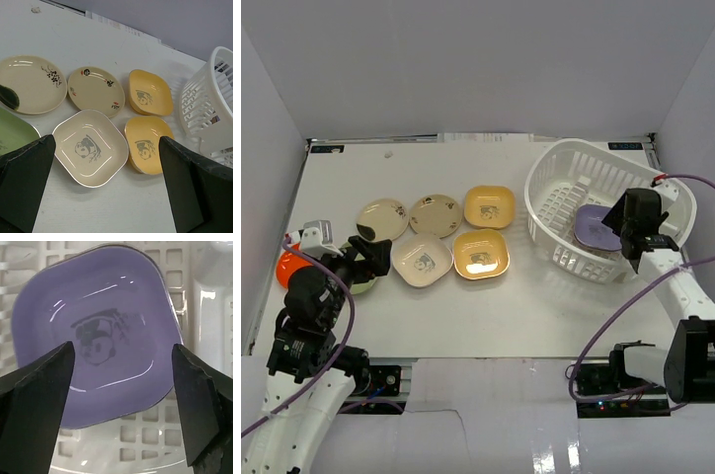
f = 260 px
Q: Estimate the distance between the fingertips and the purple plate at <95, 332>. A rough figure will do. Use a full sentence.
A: Measured from the fingertips, the purple plate at <95, 332> is 11 centimetres away.
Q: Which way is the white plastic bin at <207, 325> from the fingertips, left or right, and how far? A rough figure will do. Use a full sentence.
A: The lateral move that lines the hand up with the white plastic bin at <207, 325> is 7 centimetres to the right.
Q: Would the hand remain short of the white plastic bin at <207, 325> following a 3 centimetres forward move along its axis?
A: yep
